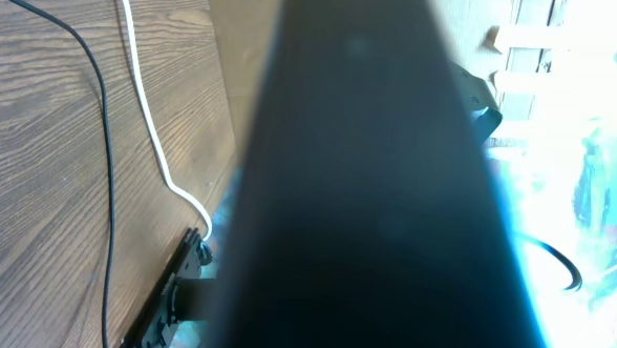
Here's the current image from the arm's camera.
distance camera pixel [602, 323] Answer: 1343 millimeters.
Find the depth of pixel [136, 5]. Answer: 515 millimeters.
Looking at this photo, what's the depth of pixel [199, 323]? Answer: 511 millimeters.
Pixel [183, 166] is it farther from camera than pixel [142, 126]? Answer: Yes.
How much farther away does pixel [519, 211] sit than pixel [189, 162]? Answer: 438 millimeters.
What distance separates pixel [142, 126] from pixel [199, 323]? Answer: 308 millimeters.
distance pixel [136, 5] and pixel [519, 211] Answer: 1189 millimeters.
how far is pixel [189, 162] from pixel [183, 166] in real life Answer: 29 millimeters.
